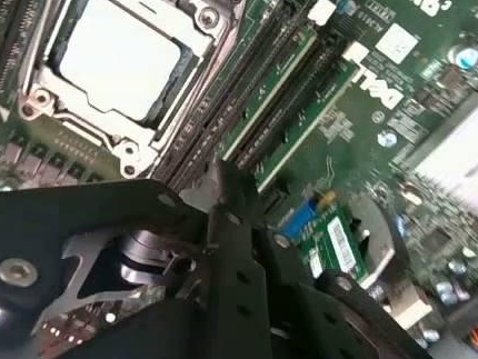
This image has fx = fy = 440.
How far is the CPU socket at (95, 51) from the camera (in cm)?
19.1
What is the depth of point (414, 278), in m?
0.243
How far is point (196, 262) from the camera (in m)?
0.111
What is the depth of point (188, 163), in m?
0.217
